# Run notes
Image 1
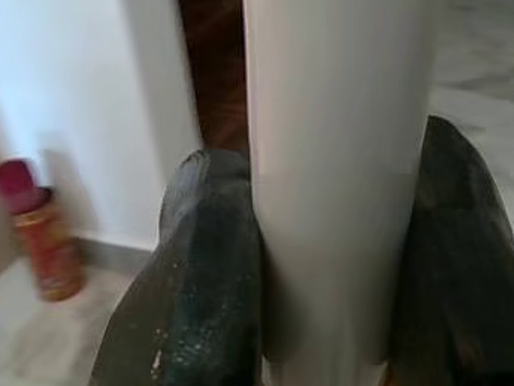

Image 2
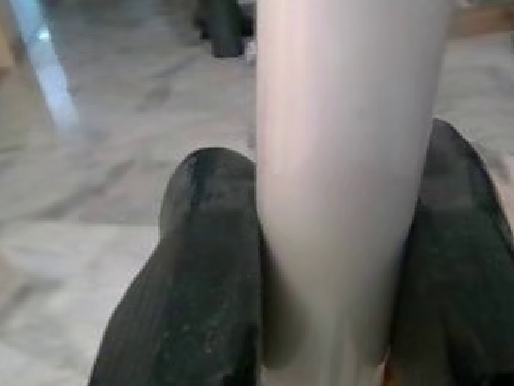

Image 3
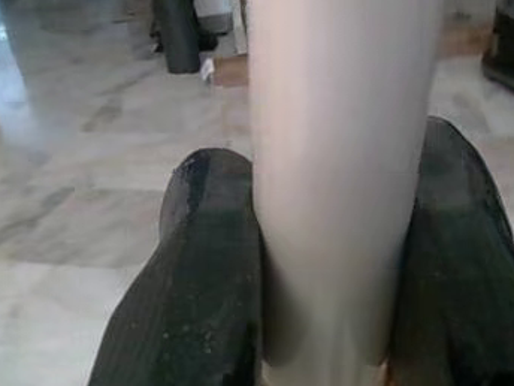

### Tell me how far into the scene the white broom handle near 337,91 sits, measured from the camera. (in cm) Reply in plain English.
6 centimeters or so.

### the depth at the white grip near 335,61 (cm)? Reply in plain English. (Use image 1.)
6 centimeters.

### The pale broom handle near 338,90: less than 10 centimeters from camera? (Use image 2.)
Yes.

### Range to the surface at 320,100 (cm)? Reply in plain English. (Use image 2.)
It's about 6 centimeters away.

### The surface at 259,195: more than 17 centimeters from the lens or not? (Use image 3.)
No.

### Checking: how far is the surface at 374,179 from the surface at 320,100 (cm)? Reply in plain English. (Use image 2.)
It's about 1 centimeter.

